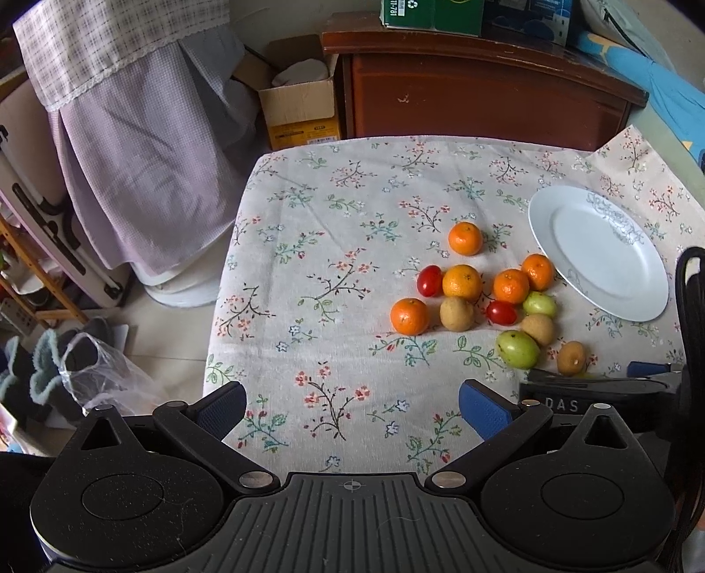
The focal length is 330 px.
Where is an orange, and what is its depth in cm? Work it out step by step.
Pixel: (461, 282)
Opposite edges: (442, 277), (483, 286)
Span in pixels = sqrt((483 - 442)^2 + (286 - 277)^2) = 42 px
Real span: about 3.4 cm
Depth = focal length * real span / span in pixels = 330 * 3.4 / 42 = 26.7 cm
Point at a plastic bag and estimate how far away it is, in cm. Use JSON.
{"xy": [102, 375], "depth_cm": 43.2}
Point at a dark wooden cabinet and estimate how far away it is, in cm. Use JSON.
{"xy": [476, 93], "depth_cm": 34.6}
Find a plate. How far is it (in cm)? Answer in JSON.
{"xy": [599, 251], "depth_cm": 29.5}
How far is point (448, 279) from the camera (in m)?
0.260
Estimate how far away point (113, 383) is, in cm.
45.1
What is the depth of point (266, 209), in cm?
34.5
